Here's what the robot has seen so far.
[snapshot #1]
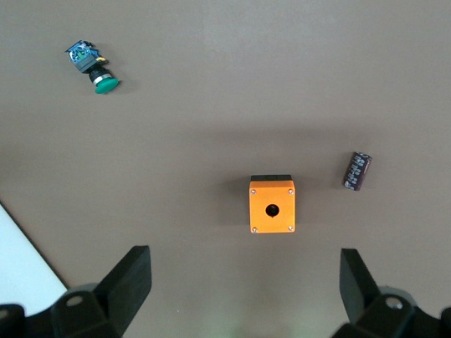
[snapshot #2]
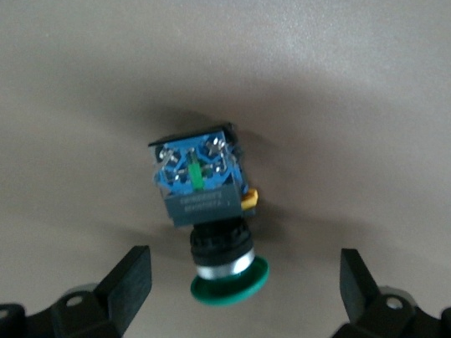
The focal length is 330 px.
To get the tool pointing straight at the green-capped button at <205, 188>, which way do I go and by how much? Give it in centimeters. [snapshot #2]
1.7 left; 4.1 up

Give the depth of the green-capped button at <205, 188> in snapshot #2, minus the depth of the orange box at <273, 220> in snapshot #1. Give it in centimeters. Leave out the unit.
-38.1

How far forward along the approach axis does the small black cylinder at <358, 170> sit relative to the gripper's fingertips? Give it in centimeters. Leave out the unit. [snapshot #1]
37.3

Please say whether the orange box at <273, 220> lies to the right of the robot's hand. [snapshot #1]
Yep

